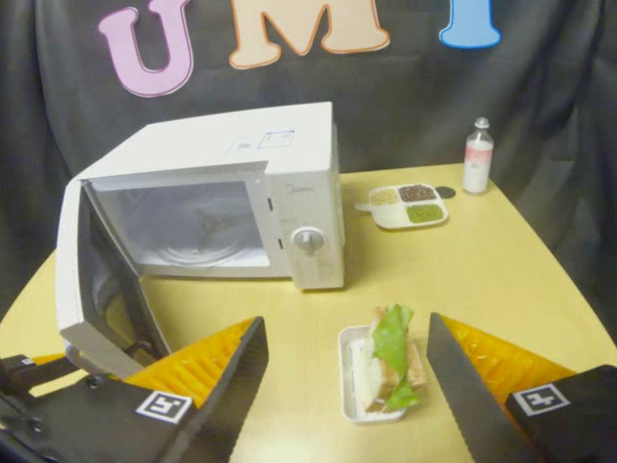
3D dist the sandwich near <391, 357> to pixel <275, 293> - 11.8 inches
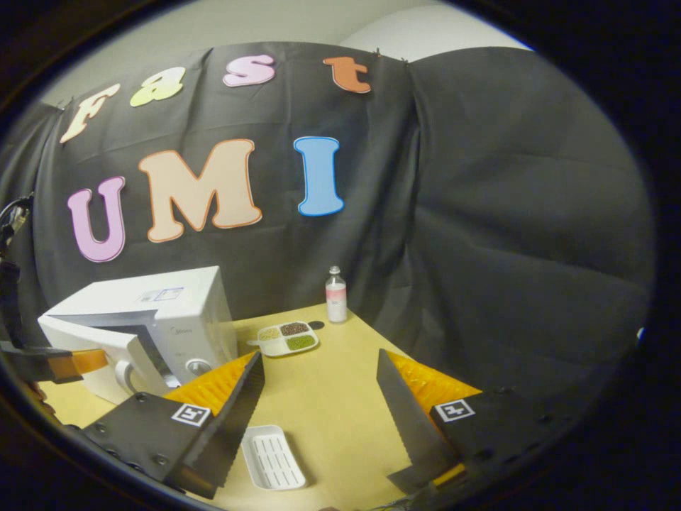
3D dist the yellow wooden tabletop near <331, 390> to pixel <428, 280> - 27.2 inches
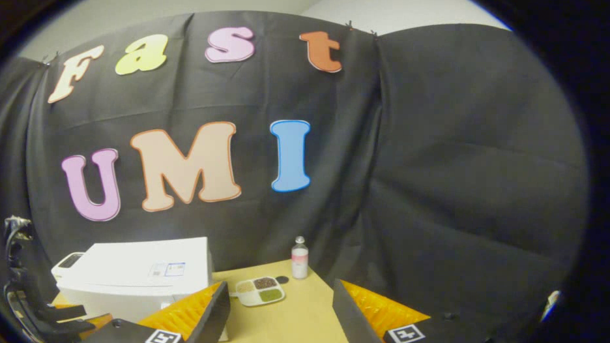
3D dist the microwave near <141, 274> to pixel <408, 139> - 41.2 inches
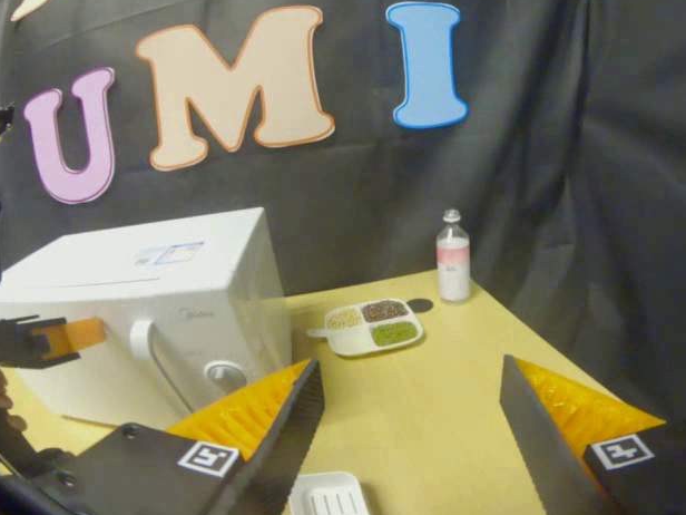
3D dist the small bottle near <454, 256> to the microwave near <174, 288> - 18.8 inches
